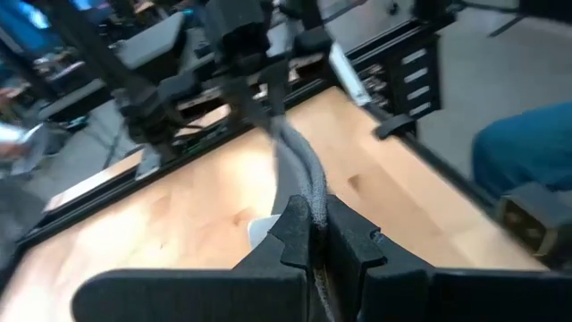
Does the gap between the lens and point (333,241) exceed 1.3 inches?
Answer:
Yep.
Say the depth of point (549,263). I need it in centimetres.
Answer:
23.8 centimetres.
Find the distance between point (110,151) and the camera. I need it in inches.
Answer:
112.9 inches.
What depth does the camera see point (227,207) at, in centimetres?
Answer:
45.0 centimetres.
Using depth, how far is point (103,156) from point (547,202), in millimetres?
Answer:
3340 millimetres.
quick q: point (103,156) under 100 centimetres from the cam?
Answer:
Nope.
